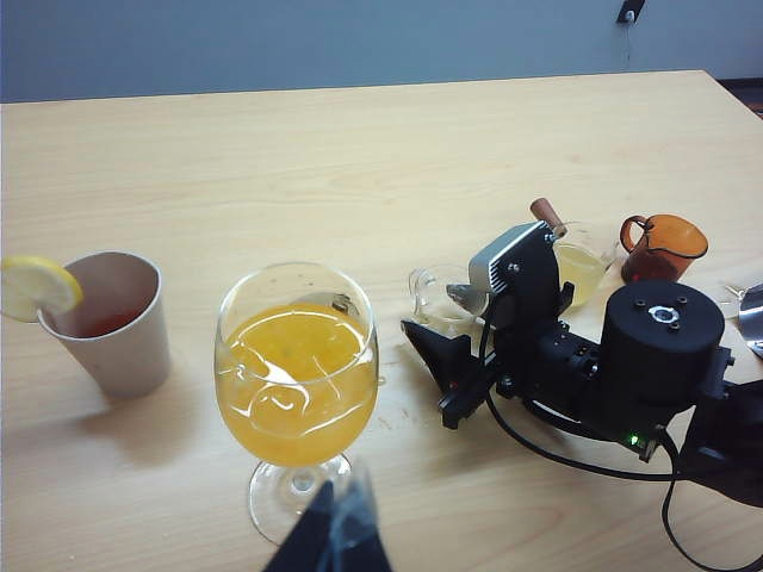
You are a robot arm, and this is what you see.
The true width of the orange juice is 71 mm.
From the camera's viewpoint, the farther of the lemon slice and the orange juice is the lemon slice.
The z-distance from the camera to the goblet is 251 mm.
